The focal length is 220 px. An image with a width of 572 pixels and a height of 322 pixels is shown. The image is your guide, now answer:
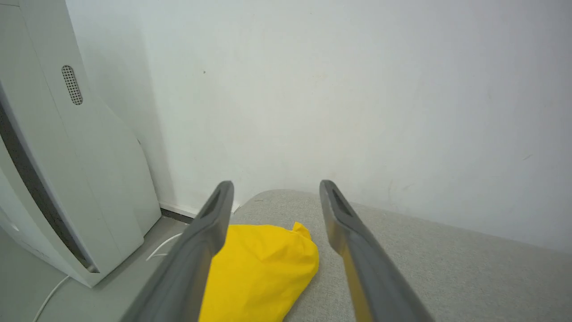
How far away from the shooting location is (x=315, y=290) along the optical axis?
0.27 m

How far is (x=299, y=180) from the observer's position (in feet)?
2.07

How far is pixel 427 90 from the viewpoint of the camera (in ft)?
1.42

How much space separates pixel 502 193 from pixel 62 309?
1164 mm

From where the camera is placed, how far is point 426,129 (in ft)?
1.52

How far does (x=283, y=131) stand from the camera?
58.2cm

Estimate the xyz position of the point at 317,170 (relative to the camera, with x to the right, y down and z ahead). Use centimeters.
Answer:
(9.2, 4.2, 59.9)

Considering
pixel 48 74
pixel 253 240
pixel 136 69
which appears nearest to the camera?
pixel 253 240

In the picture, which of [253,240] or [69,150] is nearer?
[253,240]

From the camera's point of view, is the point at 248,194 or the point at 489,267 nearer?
the point at 489,267

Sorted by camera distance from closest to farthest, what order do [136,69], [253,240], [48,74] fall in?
[253,240] < [48,74] < [136,69]

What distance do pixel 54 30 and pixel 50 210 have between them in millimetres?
412

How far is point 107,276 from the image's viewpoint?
0.67 m

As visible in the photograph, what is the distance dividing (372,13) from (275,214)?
0.42m

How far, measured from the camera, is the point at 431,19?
38.2cm

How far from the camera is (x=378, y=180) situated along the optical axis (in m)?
0.55

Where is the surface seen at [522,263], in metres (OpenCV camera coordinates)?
(0.359, 0.162, 0.305)

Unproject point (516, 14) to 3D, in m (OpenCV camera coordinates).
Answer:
(0.392, -0.237, 0.338)

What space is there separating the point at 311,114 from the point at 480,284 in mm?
422

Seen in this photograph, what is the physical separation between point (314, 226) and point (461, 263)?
216 mm

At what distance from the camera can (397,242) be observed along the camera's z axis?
34.0 centimetres

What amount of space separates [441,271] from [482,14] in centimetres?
42.5

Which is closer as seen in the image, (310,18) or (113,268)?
(310,18)
